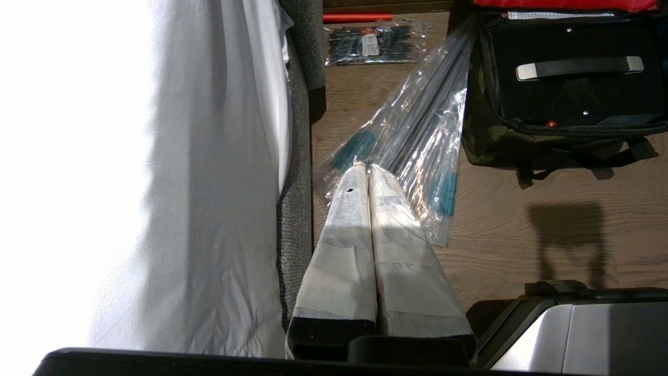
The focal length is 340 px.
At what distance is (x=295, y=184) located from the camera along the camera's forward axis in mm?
435

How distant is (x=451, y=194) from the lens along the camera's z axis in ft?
2.141

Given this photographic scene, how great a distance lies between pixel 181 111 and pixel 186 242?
2.60 inches

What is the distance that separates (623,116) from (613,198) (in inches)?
8.01

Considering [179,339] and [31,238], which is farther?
[179,339]

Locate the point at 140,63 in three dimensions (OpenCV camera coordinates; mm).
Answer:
(-89, -60, 155)

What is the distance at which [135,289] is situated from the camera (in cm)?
14.1

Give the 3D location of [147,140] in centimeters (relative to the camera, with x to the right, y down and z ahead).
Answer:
(-8.5, -2.4, 15.6)

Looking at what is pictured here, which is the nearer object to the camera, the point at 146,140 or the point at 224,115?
the point at 146,140

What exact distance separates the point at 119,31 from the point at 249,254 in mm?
161

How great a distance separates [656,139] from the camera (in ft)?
2.240

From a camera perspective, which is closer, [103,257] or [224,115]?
[103,257]

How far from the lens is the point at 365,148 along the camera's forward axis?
670 millimetres

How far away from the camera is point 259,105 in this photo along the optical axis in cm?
28.7

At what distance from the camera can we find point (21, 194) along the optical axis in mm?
133

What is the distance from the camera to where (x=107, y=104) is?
14.8cm

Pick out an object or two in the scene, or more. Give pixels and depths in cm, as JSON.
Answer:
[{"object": "bag", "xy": [485, 145], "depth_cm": 61.9}]

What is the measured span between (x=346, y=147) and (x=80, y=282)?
1.919ft
